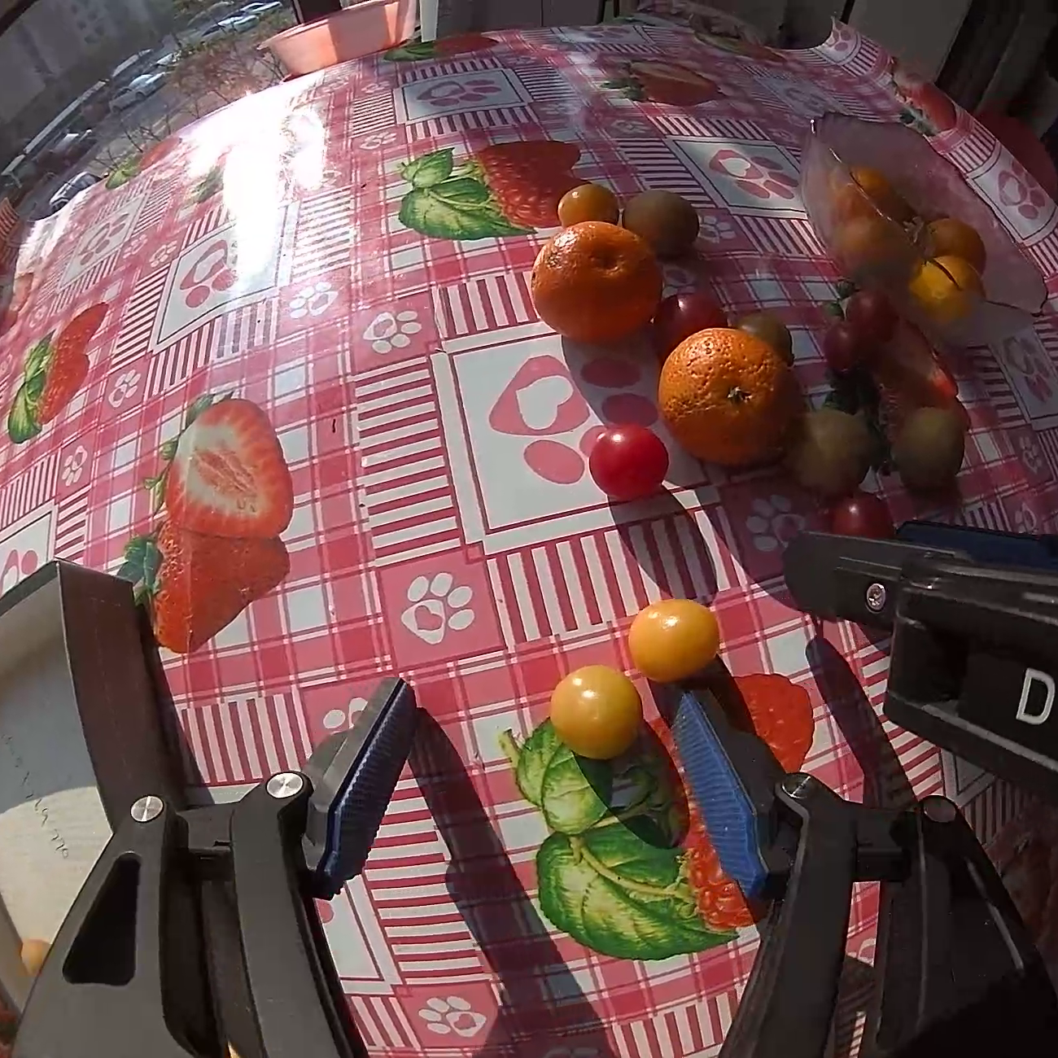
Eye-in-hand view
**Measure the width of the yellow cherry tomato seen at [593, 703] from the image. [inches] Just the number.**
0.8

